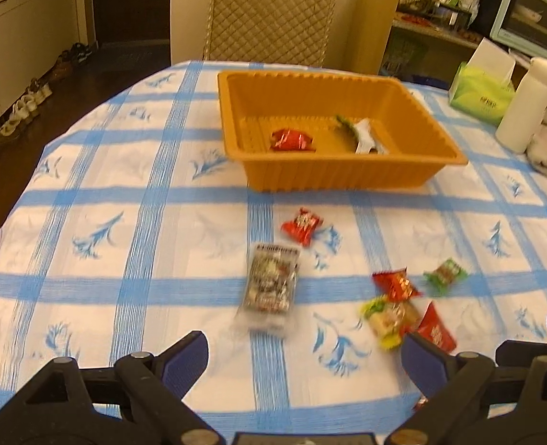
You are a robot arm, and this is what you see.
Question: How far from the camera would you say the silver packet at pixel (269, 282) is? Round it.
Answer: Roughly 11 inches.

Question: Need the camera-distance difference: the white thermos at pixel (530, 104) minus the orange tray at pixel (338, 171). Round it.
Answer: That's about 4 inches.

Question: How far is the white-wrapped snack at pixel (370, 136) from where the picture was taken? Round it.
Answer: Its depth is about 18 inches.

Question: In terms of distance from the camera, does the quilted chair at pixel (274, 6) exceed the tablecloth at pixel (123, 186)?
Answer: Yes

Question: From where this photo was taken, how far away is the point at (388, 338)? Round it.
Answer: Depth: 11 inches.

